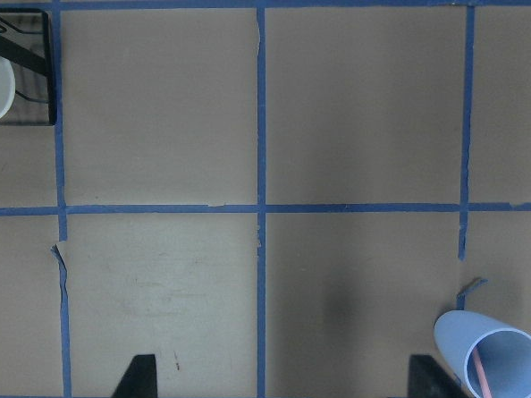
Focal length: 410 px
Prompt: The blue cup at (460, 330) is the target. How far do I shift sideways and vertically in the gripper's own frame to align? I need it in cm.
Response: Right by 22 cm and down by 10 cm.

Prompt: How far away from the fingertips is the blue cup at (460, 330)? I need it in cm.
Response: About 37 cm.

